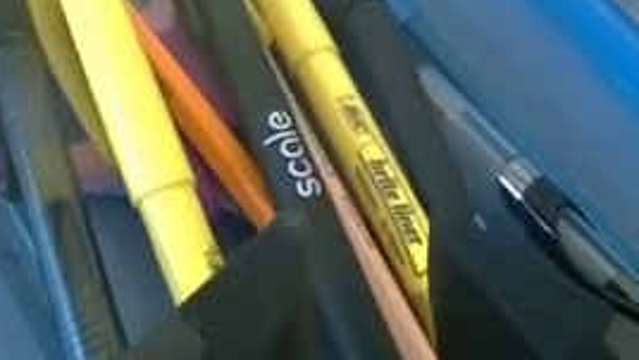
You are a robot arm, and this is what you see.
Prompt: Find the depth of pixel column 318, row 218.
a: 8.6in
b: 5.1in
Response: b: 5.1in

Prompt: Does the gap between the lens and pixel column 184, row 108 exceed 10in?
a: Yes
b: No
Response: b: No

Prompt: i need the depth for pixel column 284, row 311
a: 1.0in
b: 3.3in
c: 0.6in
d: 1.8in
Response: b: 3.3in

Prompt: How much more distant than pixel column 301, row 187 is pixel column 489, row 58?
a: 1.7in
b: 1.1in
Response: a: 1.7in

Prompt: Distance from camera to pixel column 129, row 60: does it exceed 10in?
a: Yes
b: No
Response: b: No

